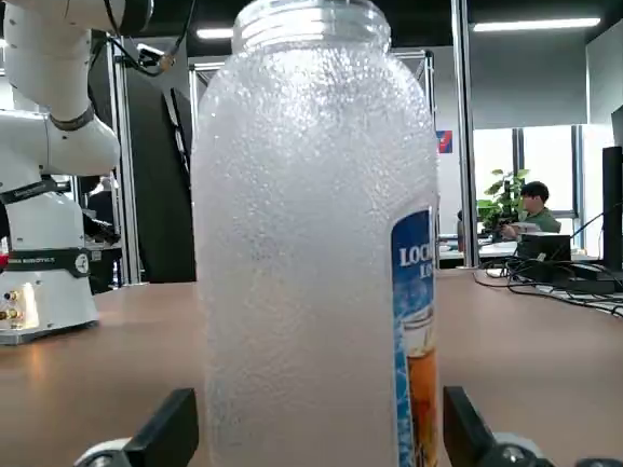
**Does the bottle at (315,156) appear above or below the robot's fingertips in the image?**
above

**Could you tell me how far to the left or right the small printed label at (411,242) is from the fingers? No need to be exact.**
right by 0.03 metres

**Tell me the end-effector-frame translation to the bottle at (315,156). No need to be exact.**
left by 0.00 metres / up by 0.08 metres / back by 0.03 metres

